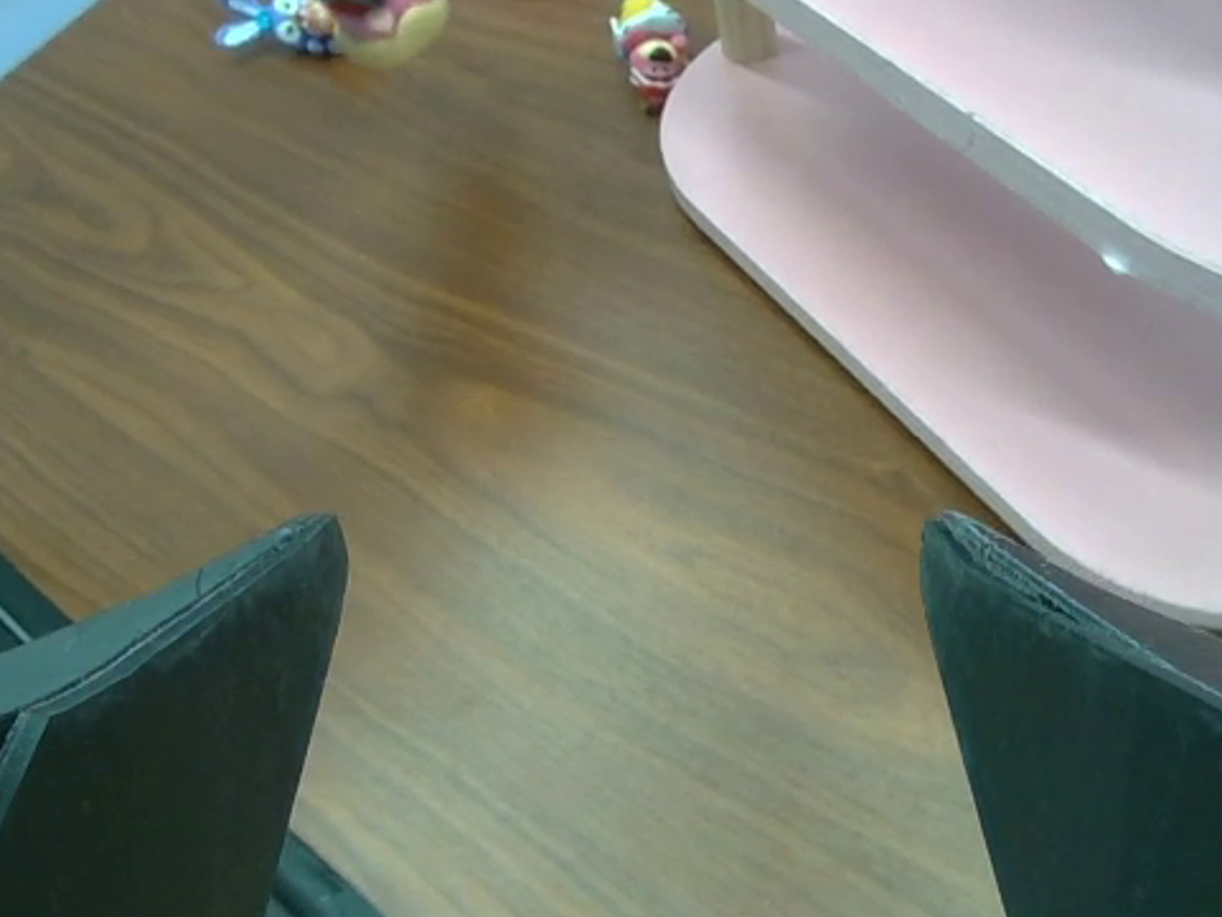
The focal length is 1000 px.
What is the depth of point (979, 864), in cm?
33.8
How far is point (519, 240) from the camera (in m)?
0.531
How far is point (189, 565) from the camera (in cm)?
46.2
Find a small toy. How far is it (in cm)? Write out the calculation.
Pixel: (646, 26)
Edges: (621, 56), (688, 26)
Size in pixels = sqrt((688 - 621)**2 + (56 - 26)**2) = 73 px
Real size ~ 4.1 cm
Distance = focal length * real size / size in pixels = 1000 * 4.1 / 73 = 56.2 cm
